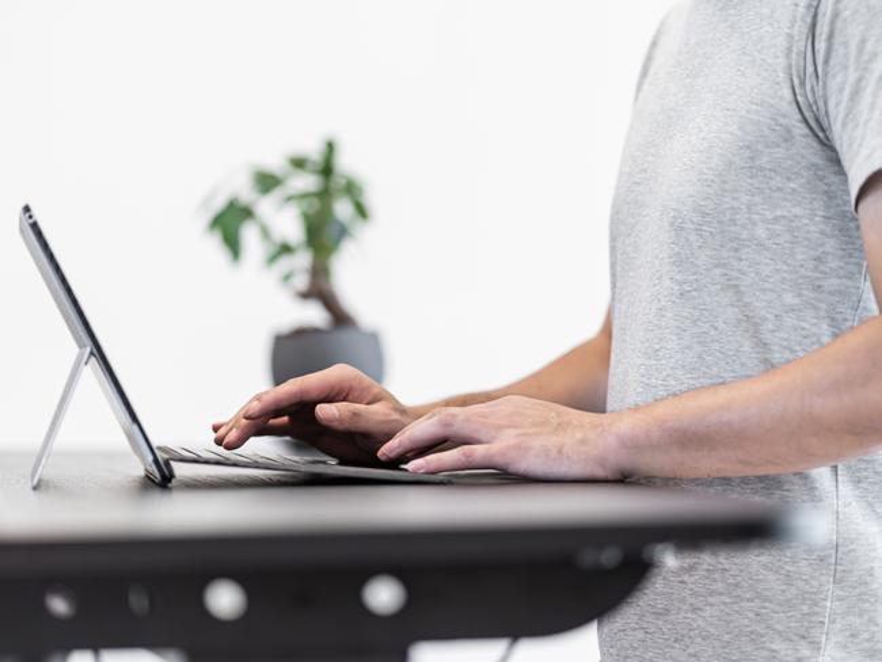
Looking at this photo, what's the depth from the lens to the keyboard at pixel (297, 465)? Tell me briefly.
Depth: 3.9ft.
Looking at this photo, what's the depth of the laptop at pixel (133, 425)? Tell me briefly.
Depth: 3.7ft.
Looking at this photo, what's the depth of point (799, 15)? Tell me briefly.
Depth: 4.1ft.
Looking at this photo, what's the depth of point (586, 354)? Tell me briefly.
Depth: 5.2ft.
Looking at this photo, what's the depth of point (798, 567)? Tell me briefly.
Depth: 4.1ft.
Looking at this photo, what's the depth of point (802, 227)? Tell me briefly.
Depth: 4.1ft.
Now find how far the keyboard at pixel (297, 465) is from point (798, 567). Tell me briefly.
approx 1.1ft
